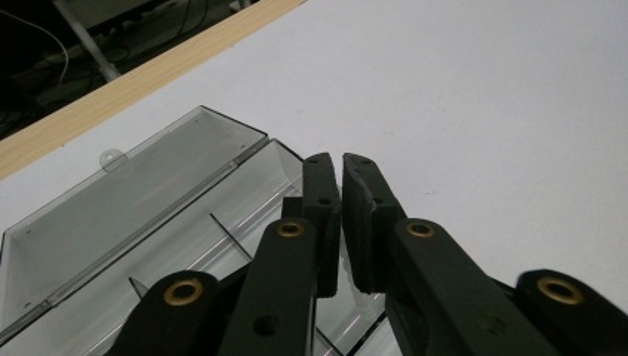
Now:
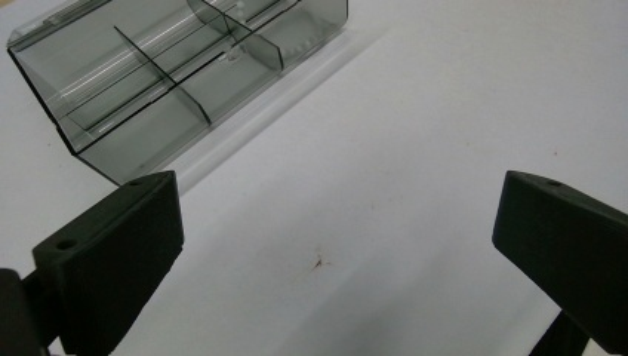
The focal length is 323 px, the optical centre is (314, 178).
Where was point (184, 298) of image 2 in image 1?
out of view
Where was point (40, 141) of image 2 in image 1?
out of view
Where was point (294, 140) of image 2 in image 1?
out of view
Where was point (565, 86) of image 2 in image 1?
out of view
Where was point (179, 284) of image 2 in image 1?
out of view
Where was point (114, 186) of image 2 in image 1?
out of view
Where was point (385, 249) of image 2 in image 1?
out of view
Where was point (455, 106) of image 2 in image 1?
out of view
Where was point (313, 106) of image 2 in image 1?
out of view
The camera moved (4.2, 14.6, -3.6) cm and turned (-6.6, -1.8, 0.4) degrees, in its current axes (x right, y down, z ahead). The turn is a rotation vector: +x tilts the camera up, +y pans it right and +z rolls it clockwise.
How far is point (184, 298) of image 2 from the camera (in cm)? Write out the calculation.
Same point in image 1: out of view, so can't triangulate
Depth by eye ~ 15.1 cm
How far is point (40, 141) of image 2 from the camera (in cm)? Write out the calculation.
Same point in image 1: out of view, so can't triangulate
Depth by eye ~ 21.6 cm
